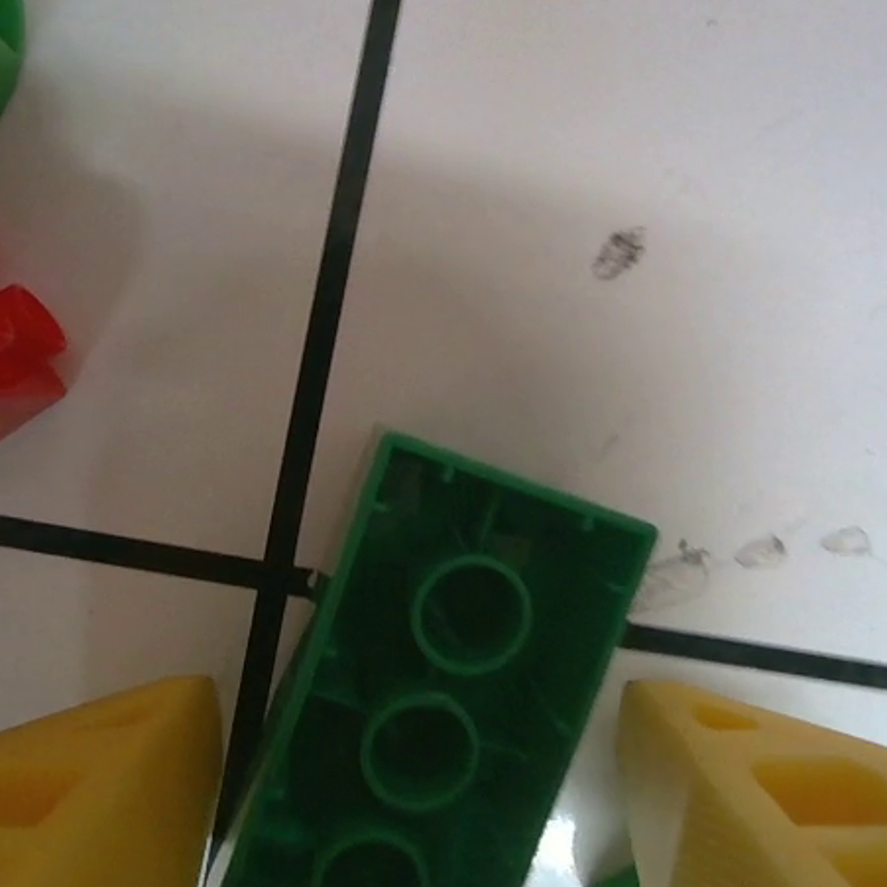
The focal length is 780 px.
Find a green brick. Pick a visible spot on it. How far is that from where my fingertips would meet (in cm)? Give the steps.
Where the fingertips would meet: at (419, 716), depth: about 9.4 cm
Green brick: at (431, 712), depth: about 8.6 cm
Ahead = object depth - fingertip depth = 8.6 - 9.4 = -0.8 cm
Right of the fingertips: about 0.1 cm
Down from the fingertips: about -0.3 cm
Distance = sqrt(ahead^2 + right^2 + down^2) = sqrt((-0.8)^2 + 0.1^2 + (-0.3)^2) = 0.9 cm
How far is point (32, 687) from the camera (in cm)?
10.1
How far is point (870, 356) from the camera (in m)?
0.109
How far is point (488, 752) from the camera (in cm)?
9.0
